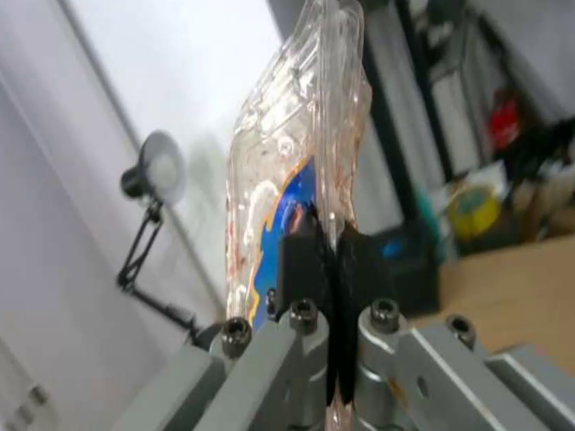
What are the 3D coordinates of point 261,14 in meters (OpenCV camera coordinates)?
(-0.050, -0.294, 0.668)

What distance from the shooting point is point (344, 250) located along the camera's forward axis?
11.9 cm

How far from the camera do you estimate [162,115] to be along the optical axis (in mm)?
901

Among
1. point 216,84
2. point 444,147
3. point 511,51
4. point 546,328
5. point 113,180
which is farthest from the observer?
point 511,51

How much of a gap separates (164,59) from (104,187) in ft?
1.450

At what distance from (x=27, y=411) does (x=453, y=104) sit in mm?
1848

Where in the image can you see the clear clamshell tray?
(292, 152)

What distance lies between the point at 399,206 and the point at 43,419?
1049 mm

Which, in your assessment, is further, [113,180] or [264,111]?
[113,180]

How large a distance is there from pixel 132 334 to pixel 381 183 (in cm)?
97.1

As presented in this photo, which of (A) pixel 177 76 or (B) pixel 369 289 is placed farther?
(A) pixel 177 76

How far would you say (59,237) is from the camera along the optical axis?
1.103 m

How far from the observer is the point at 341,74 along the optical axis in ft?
0.467

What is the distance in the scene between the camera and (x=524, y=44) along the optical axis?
2.355 m

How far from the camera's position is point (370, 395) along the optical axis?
3.66 inches

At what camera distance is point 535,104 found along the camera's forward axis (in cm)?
243.6

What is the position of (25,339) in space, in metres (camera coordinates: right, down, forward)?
(-0.736, 0.263, 0.952)

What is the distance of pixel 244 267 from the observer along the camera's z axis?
0.162 metres
